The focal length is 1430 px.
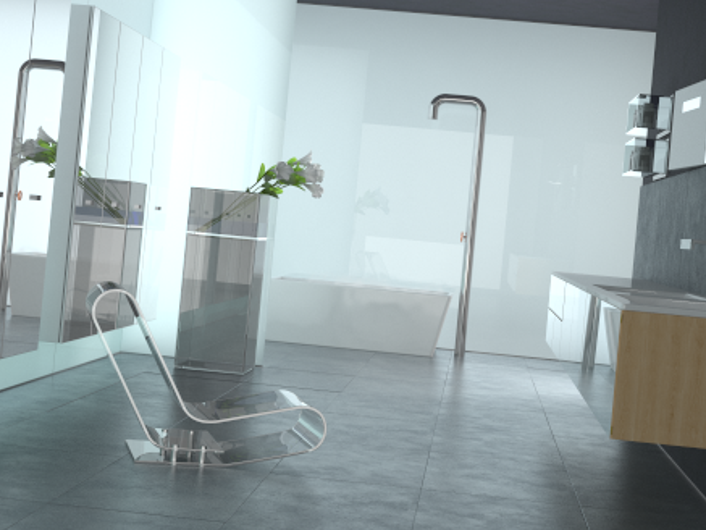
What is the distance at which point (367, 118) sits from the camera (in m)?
16.2

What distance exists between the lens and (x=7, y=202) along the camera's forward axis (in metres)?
8.01

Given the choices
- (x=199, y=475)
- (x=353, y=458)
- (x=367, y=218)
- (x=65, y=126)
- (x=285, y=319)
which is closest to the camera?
(x=199, y=475)

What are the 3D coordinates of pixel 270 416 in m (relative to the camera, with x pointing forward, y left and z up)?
(9.50, 0.54, -0.99)

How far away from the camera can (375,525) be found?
6323 mm

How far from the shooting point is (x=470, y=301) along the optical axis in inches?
637

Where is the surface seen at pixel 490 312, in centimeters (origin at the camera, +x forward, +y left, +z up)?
(1617, -155, -53)

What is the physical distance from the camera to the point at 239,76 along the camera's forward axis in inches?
492

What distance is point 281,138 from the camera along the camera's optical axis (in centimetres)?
1247

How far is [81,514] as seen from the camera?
6.01m

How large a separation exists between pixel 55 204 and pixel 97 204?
1.85ft

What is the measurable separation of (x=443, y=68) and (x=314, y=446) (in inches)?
365

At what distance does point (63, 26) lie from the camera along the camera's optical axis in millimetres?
8705

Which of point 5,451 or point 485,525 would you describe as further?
point 5,451

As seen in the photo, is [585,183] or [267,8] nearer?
[267,8]

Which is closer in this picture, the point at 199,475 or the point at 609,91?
the point at 199,475

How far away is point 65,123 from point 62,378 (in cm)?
206

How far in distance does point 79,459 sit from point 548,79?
998cm

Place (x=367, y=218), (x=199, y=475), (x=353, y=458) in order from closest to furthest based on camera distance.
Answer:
(x=199, y=475)
(x=353, y=458)
(x=367, y=218)

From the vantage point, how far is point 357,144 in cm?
1625

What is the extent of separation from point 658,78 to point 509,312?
4.94m

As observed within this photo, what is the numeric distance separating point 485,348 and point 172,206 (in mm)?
4956

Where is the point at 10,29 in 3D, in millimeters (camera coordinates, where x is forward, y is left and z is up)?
(7764, 1862, 1279)
